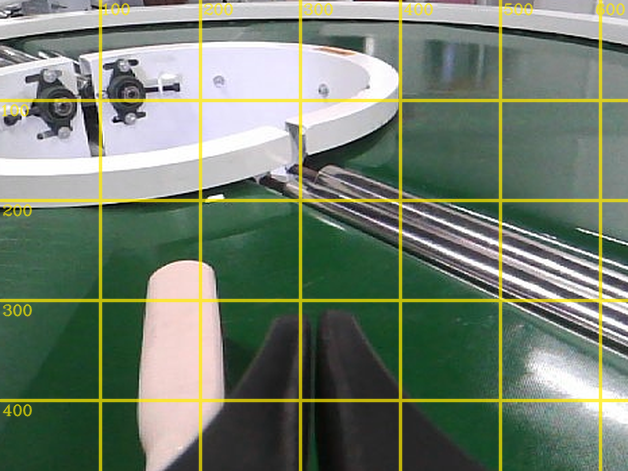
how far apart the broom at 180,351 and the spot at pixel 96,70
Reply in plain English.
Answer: Best guess: 33.3 inches.
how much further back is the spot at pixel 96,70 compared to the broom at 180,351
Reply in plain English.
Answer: Just about 28.9 inches.
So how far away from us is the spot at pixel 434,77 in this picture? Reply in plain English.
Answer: It's roughly 40.5 inches from the lens.
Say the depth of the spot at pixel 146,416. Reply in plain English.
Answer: The spot at pixel 146,416 sits about 11.0 inches away.
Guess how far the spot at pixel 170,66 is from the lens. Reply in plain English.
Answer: It's roughly 43.4 inches from the lens.
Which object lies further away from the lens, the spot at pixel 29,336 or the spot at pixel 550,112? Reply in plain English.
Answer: The spot at pixel 550,112, by depth.
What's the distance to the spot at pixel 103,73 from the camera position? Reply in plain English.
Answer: It's roughly 41.5 inches from the lens.
